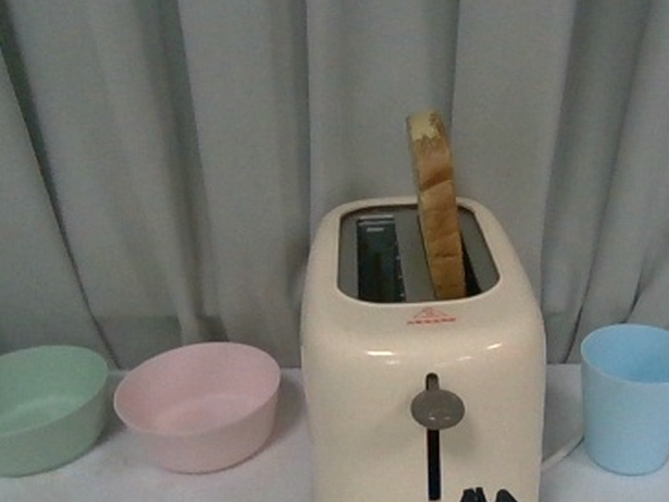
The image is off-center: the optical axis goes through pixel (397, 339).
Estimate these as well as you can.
**Question:** Along the camera axes (x forward, y right, z down), how far is the blue cup from the camera in each direction? Give signed values in m.
**Answer:** (0.452, 0.137, 0.043)

